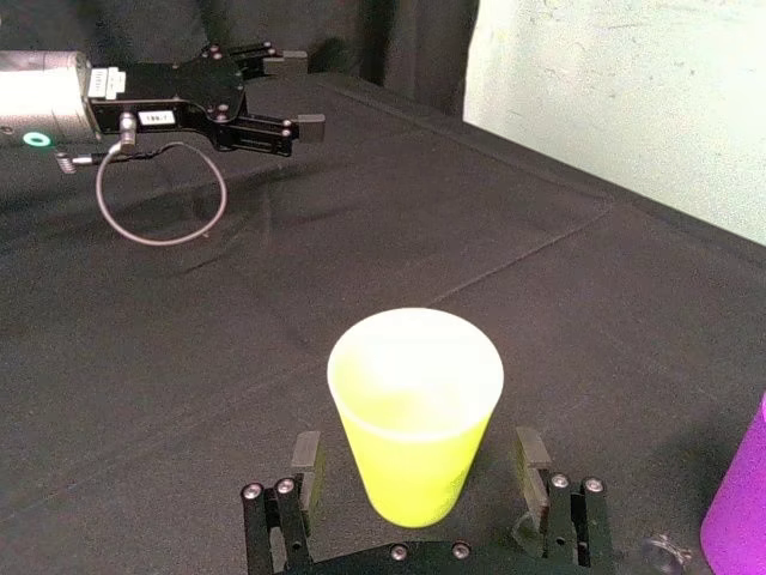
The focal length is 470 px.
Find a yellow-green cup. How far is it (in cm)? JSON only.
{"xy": [413, 374], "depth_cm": 19.8}
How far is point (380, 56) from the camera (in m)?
0.82
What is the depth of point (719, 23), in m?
0.55
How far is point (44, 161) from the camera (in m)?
0.53
